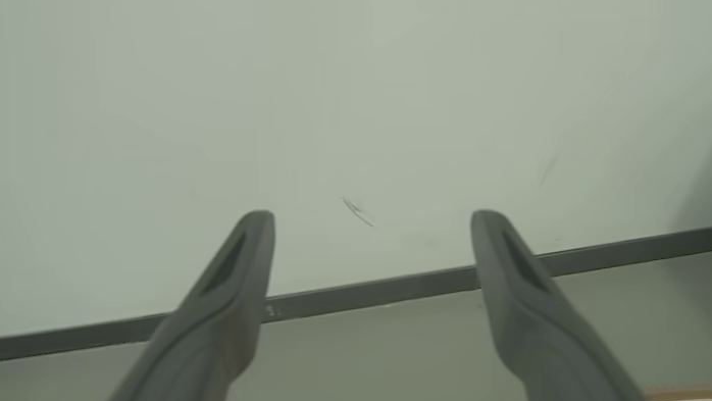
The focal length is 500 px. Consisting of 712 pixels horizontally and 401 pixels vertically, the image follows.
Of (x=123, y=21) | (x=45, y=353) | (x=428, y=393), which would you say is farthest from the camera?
(x=45, y=353)

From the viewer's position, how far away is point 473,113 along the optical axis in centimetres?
58.5

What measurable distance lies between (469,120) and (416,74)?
0.090m

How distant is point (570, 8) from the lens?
51.3 centimetres

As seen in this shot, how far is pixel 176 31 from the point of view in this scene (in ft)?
1.694

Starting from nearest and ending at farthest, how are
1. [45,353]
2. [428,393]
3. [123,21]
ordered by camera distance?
[123,21]
[428,393]
[45,353]

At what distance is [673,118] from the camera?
596 mm

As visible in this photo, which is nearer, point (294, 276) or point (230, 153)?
point (230, 153)

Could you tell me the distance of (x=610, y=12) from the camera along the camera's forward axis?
1.695ft

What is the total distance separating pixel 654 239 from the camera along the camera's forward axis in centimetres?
71.4

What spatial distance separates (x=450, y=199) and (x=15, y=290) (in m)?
0.608

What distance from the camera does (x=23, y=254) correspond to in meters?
0.678

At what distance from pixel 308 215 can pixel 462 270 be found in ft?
0.776

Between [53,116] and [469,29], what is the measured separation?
0.474m

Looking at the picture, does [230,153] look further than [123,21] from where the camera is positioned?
Yes

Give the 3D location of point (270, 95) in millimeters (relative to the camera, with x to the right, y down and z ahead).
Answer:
(-96, -119, 562)

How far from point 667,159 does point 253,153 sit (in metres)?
0.535

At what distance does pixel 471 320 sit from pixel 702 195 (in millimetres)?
369

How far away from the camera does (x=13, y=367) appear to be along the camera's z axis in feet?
2.311

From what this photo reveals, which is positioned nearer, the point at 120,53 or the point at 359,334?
the point at 120,53

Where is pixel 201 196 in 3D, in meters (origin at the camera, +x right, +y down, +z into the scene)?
(-0.193, -0.006, 0.637)

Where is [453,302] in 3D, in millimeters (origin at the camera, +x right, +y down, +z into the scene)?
(136, 141, 705)

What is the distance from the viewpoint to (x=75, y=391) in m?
0.663
